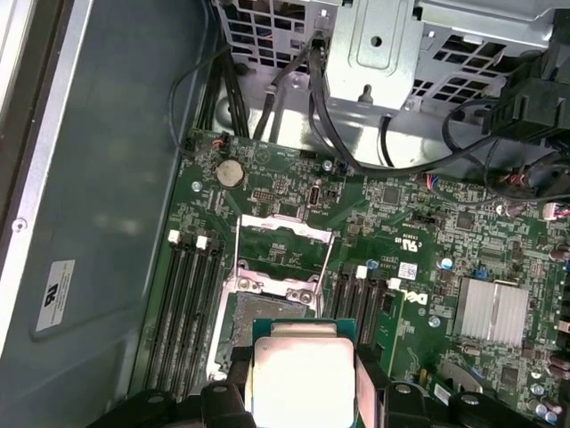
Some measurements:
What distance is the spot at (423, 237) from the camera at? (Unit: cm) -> 26.5 cm.
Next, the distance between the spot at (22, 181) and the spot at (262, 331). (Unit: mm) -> 106 mm.
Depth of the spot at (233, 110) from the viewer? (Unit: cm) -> 28.4 cm.
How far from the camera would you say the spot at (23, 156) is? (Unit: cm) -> 11.9 cm.
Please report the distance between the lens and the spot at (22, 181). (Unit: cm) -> 11.8 cm.
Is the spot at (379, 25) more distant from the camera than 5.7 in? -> Yep.
